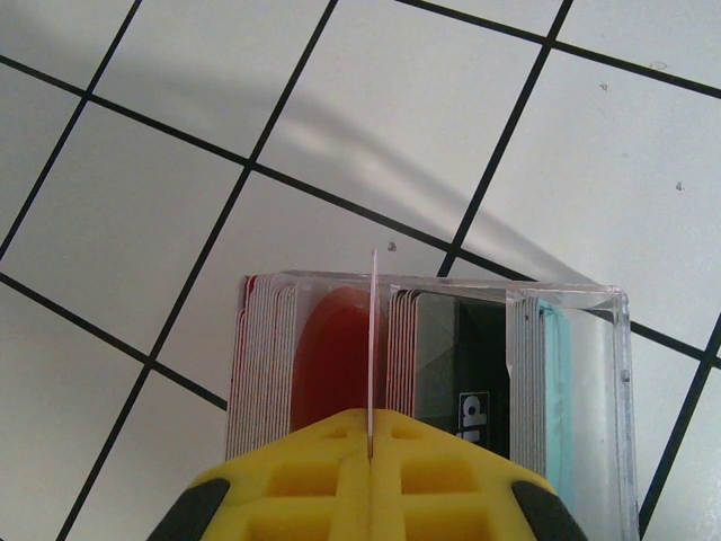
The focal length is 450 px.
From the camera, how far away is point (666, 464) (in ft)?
0.519

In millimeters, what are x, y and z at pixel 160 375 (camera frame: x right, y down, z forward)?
(-87, 45, 195)

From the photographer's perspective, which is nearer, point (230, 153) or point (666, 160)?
point (666, 160)

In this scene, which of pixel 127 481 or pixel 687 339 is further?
pixel 127 481

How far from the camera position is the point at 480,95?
0.628 feet

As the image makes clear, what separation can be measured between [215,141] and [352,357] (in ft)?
0.464

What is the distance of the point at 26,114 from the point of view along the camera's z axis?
230 mm

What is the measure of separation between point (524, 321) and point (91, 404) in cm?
18.7

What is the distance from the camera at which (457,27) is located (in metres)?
0.198

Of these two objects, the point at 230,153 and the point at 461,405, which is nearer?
the point at 461,405

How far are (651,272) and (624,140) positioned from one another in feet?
0.178

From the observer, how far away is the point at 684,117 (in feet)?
0.577

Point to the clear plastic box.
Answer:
[563,304]

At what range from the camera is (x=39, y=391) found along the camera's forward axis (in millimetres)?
203

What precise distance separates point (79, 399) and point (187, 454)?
2.31 inches

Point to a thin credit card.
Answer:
(372, 338)

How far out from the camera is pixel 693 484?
0.156 meters

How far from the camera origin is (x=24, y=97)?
23.1 centimetres

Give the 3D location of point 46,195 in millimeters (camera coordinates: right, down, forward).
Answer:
(-155, -39, 220)
